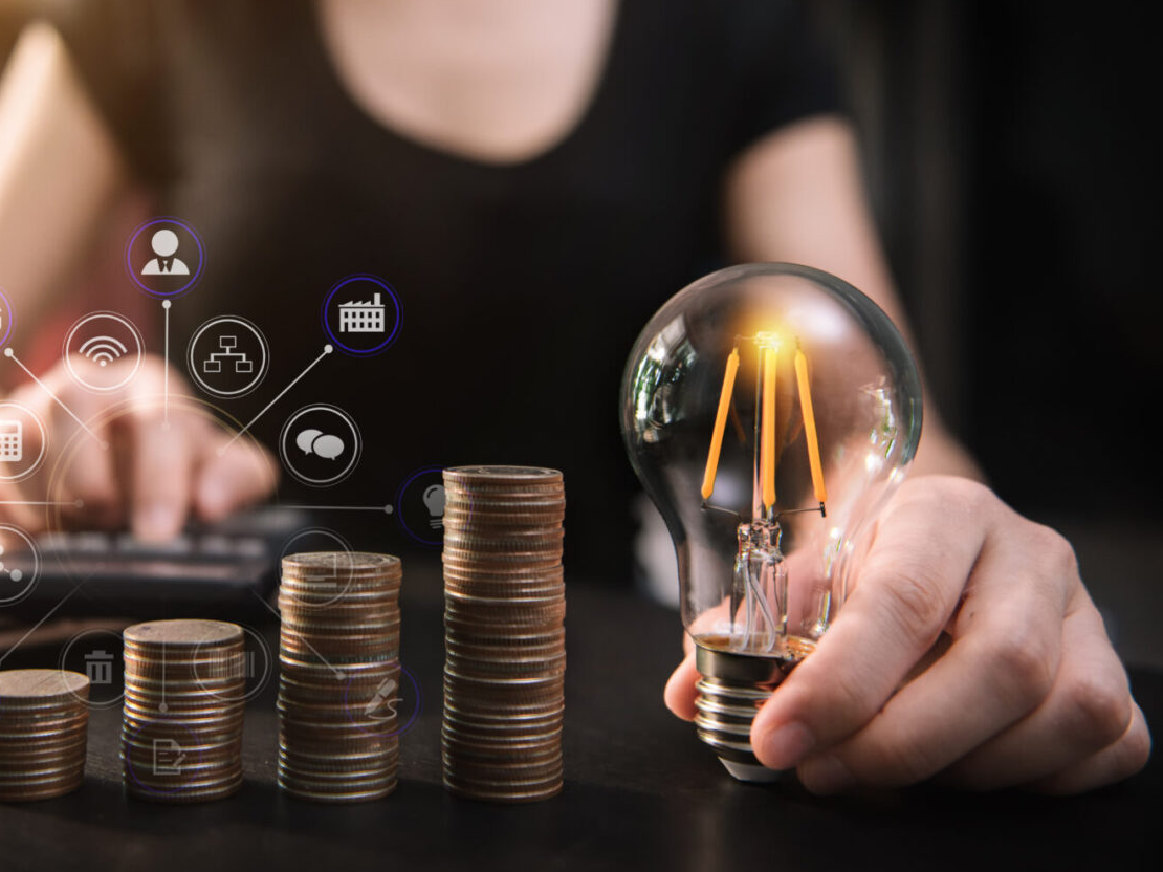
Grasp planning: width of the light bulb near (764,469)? 5.5 cm
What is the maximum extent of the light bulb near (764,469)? 10.3 cm end to end.
